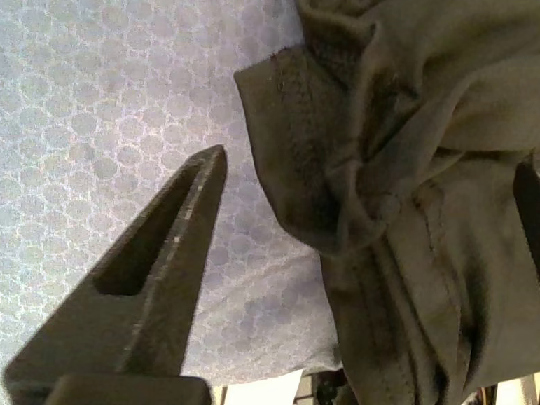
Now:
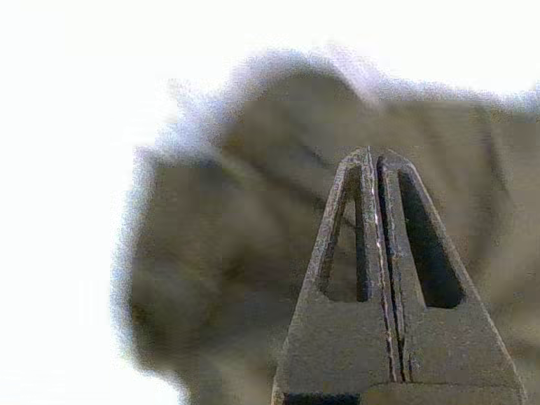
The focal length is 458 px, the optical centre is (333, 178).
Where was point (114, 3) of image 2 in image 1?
out of view
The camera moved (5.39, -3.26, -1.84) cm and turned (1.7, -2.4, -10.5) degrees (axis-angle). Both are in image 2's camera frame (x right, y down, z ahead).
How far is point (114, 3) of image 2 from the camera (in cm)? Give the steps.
In image 1: out of view, so can't triangulate
Estimated depth ~ 14.7 cm
